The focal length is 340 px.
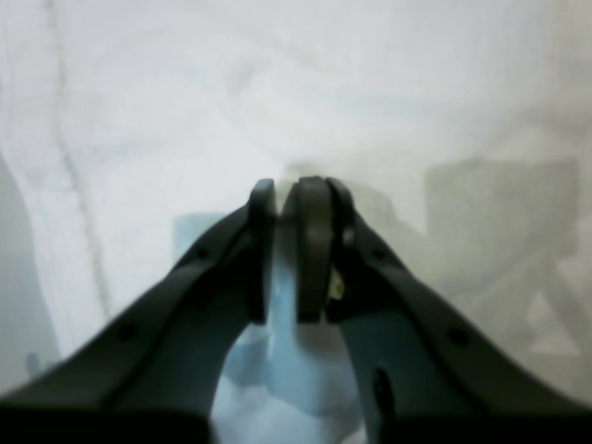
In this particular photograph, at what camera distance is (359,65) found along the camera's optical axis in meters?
0.121

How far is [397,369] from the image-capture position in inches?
2.87

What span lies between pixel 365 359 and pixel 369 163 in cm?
7.1

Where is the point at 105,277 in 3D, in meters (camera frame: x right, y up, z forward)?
(-0.077, -0.023, 0.136)

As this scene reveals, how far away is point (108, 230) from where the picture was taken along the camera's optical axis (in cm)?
13.3

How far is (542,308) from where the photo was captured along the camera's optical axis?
0.129 meters

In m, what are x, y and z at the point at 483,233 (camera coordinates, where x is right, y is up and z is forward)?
(0.072, -0.004, 0.127)

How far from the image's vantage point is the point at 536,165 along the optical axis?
0.122 metres

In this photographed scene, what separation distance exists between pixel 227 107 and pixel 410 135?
2.71 inches

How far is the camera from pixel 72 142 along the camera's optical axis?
12.8cm

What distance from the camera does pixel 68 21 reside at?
0.400 feet

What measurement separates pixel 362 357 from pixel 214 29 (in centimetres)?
12.0

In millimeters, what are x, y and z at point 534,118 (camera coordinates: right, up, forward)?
(87, 38, 120)

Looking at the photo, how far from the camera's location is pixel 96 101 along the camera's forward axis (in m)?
0.126

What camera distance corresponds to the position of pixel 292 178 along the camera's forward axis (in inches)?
5.04

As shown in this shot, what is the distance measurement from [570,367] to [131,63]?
8.15 inches

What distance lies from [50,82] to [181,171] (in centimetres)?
5.8
